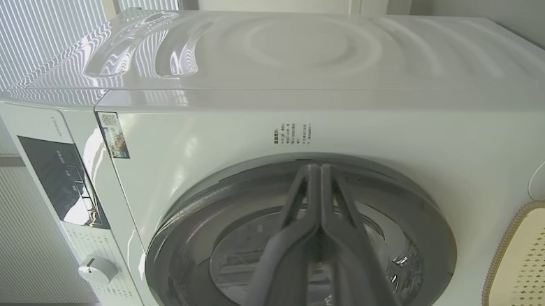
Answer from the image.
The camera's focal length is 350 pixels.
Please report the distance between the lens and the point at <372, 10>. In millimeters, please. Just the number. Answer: 1275
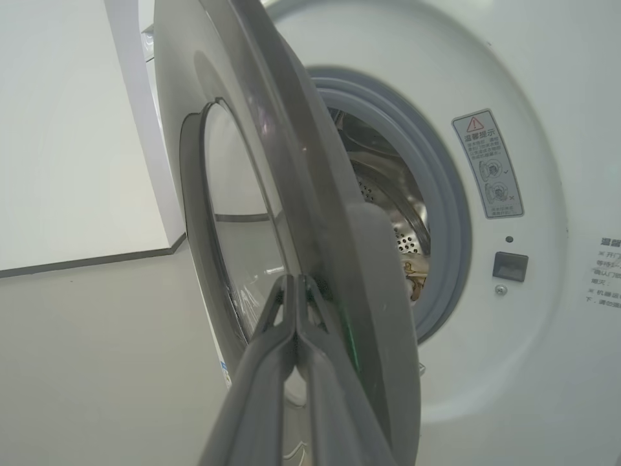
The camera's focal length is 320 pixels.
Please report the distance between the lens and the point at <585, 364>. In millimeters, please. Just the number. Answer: 234
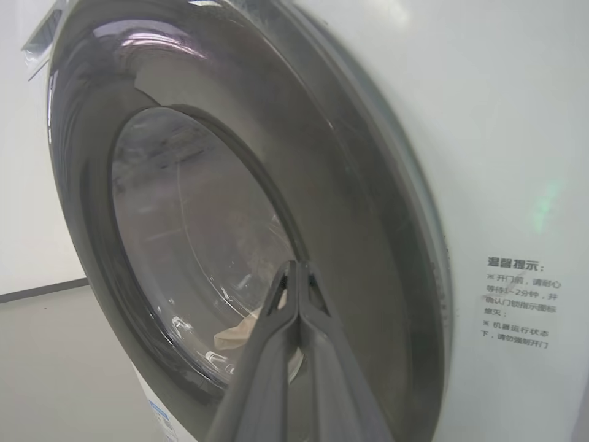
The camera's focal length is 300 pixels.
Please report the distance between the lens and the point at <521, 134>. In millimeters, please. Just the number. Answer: 128
